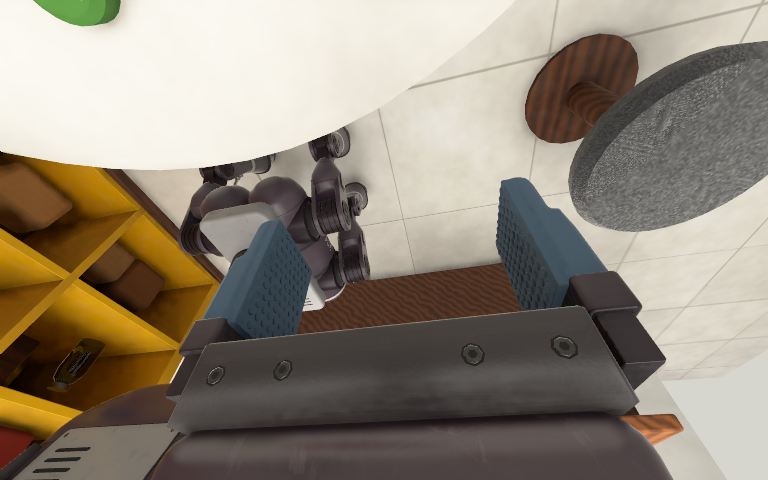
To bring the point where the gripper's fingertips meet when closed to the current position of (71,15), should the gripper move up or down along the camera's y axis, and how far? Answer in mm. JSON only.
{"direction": "up", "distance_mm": 183}

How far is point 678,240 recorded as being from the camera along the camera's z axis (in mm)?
1520

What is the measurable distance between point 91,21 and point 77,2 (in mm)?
13

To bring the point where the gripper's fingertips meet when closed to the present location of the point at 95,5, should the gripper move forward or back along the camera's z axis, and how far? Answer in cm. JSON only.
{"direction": "forward", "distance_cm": 9.8}

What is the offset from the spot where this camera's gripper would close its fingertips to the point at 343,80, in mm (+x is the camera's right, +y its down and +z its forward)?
(-45, -159, 153)

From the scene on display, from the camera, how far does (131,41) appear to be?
0.864 feet

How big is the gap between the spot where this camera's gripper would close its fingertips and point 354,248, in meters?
0.833

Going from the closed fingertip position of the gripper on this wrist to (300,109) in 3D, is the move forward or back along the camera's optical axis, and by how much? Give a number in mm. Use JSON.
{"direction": "forward", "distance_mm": 173}

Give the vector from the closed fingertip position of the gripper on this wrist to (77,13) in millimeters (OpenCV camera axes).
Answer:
(-257, -184, 99)

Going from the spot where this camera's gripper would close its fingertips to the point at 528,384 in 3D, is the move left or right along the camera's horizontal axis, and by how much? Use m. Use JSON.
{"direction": "right", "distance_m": 0.023}

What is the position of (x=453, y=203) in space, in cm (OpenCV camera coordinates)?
(33.9, -17.8, 136.3)

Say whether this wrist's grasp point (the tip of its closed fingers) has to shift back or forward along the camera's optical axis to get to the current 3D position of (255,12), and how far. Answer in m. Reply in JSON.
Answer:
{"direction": "forward", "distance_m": 0.117}

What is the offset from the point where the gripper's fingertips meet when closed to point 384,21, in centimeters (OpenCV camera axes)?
(-0.3, -19.3, 12.0)

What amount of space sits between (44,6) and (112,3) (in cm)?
4.9

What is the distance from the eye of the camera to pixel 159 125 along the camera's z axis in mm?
318

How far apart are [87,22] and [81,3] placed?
1.5cm

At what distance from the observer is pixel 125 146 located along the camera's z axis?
0.336 metres

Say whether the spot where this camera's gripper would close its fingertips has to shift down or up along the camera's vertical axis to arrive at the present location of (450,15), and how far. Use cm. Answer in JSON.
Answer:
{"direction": "up", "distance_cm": 19.6}

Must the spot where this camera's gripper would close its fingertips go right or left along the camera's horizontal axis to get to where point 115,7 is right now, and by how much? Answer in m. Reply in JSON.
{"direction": "left", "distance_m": 0.237}

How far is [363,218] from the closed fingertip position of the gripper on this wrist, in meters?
1.311
